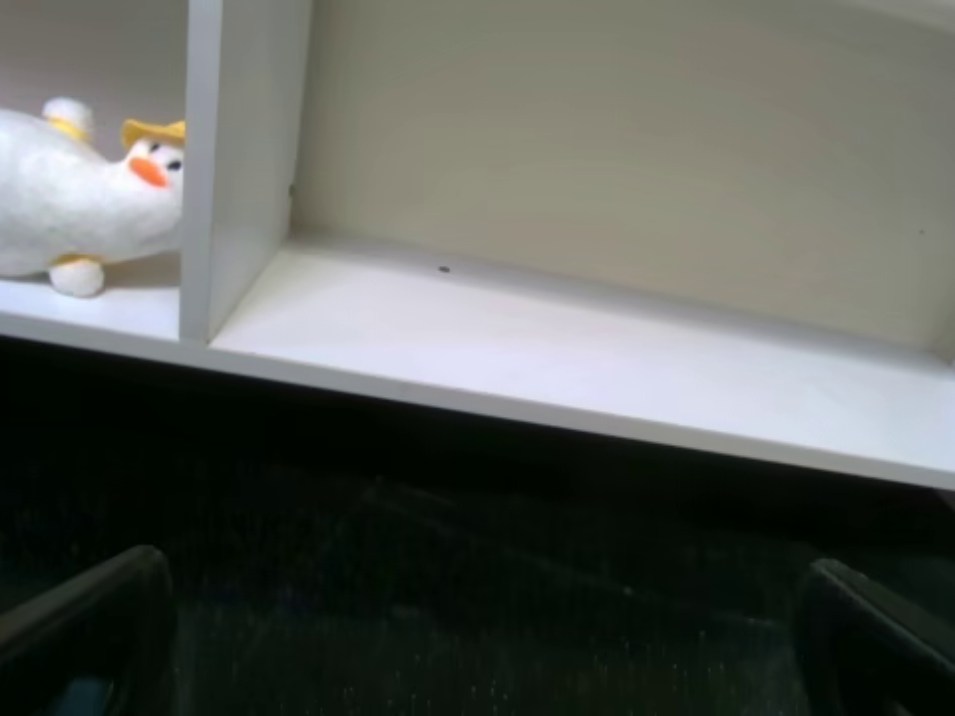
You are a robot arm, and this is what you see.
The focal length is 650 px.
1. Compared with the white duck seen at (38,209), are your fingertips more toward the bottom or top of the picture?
bottom
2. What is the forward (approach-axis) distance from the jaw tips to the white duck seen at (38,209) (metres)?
about 0.204 metres
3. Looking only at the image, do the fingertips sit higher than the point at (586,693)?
yes
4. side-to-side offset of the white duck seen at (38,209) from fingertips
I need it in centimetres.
left 19.8 centimetres
